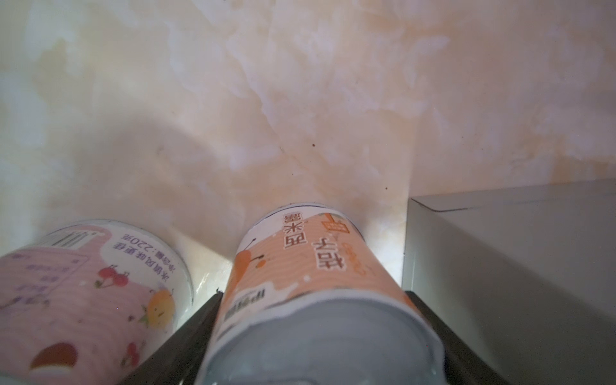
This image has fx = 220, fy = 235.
measured depth of the pink can @ [83, 293]: 2.6 inches
farther object (the orange can @ [310, 286] | the floor @ [300, 99]): the floor
pixel [357, 49] depth: 3.8 inches
distance camera to pixel [317, 41]: 3.7 inches
deeper object, pixel [553, 170] vs pixel [441, 14]: pixel [553, 170]
